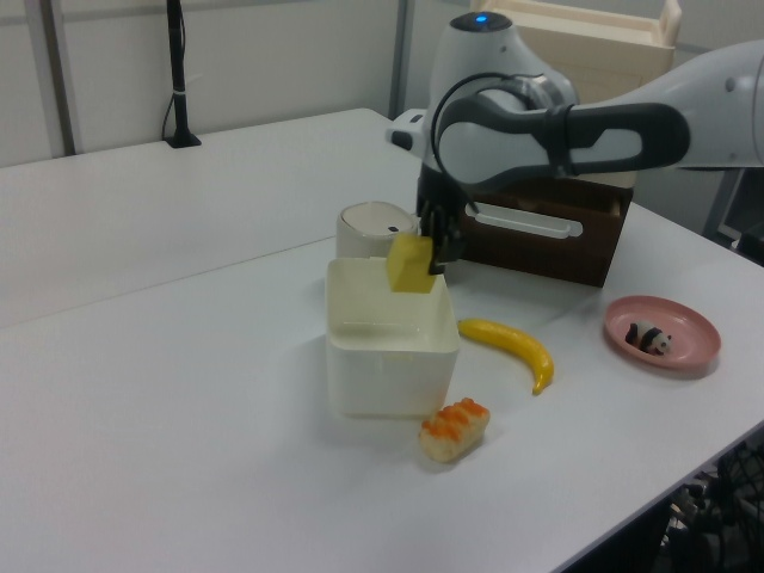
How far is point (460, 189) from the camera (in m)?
0.920
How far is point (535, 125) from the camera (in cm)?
69.2
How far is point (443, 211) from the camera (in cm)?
95.4
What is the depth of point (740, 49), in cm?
62.6
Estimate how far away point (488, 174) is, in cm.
74.3
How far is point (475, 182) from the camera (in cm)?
75.8
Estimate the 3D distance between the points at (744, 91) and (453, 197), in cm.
38.8
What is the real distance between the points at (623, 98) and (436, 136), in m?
0.264
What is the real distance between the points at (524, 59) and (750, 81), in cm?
25.0
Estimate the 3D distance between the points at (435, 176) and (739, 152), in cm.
37.4
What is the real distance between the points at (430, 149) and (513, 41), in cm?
16.4
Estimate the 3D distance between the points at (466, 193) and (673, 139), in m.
0.334
